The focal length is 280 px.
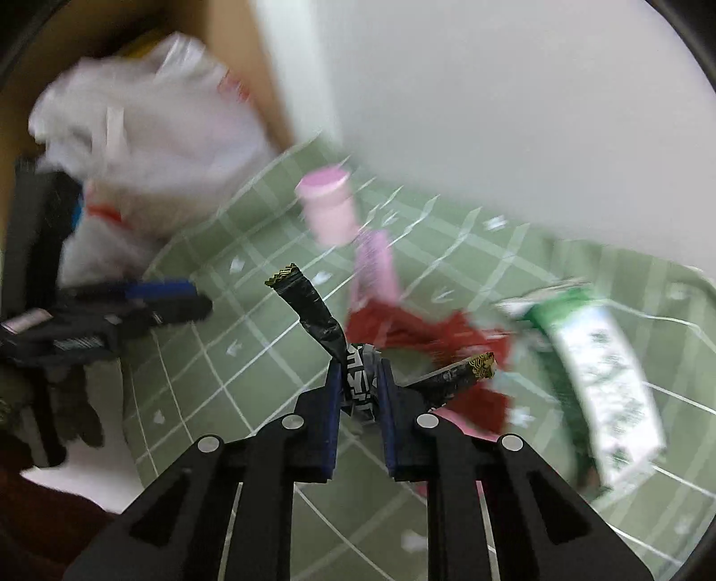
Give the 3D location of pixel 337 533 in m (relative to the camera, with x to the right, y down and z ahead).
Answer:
(-0.012, 0.134, 0.117)

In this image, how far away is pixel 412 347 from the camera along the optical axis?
0.162 metres

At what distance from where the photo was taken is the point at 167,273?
238mm

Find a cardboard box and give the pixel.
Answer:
(233,54)

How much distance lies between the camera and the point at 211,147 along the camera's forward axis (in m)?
0.202

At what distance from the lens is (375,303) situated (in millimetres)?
181

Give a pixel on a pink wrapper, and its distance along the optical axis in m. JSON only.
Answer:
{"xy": [378, 264], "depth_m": 0.236}

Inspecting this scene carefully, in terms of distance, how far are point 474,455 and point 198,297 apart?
164 millimetres

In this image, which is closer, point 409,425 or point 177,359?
point 409,425

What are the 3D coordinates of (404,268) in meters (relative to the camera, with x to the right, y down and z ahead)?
(0.040, -0.028, 0.233)

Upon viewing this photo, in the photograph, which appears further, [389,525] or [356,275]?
[356,275]

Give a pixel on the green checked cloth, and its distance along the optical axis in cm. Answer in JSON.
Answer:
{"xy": [251, 358], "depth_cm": 20.4}

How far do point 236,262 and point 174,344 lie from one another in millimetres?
111

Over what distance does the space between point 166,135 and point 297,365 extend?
0.773 feet

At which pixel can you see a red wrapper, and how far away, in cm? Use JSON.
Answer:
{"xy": [425, 335], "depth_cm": 16.0}

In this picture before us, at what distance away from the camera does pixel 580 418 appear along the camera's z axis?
0.373 ft

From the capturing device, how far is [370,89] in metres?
0.231

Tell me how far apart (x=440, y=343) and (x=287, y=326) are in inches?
4.79

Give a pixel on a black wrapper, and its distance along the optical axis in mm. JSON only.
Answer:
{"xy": [313, 309], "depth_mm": 113}

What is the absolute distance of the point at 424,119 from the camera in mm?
220

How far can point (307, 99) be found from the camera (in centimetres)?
26.1

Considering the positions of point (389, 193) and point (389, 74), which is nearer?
point (389, 74)
